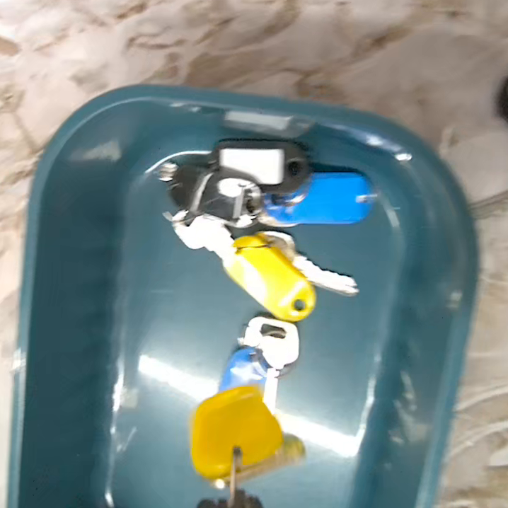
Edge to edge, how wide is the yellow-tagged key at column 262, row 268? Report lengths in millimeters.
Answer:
Approx. 24 millimeters.
